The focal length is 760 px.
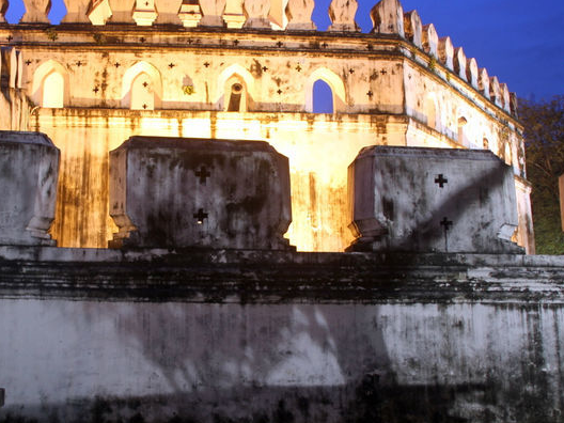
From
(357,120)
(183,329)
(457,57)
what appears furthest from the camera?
(457,57)

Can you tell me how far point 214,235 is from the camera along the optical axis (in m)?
6.81

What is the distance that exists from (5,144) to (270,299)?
2.69 m

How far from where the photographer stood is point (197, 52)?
1208 centimetres

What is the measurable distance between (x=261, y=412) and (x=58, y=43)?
25.2 feet

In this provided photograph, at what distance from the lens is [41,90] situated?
39.5 ft

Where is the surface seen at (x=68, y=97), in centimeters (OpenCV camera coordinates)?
(-335, -179, 1177)

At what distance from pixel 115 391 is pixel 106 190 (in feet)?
18.3

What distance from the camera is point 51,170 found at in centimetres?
666

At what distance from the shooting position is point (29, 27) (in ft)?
39.0

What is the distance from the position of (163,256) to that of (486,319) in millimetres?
3014

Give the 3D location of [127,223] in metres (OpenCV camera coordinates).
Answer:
(-1.38, 0.11, 6.73)

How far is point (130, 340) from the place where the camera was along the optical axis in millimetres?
6467

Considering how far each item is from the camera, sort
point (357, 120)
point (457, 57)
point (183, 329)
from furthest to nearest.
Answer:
point (457, 57) > point (357, 120) > point (183, 329)

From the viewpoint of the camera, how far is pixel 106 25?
11.9 metres

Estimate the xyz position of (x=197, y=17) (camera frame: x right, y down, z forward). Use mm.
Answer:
(-1563, -3569, 13882)

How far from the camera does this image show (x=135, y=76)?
12237 millimetres

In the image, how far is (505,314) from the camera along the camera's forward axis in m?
7.17

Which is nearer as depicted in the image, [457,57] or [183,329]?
[183,329]

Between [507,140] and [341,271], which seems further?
[507,140]

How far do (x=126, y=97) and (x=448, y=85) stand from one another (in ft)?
20.3

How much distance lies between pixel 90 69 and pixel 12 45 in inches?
50.6

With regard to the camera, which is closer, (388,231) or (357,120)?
(388,231)
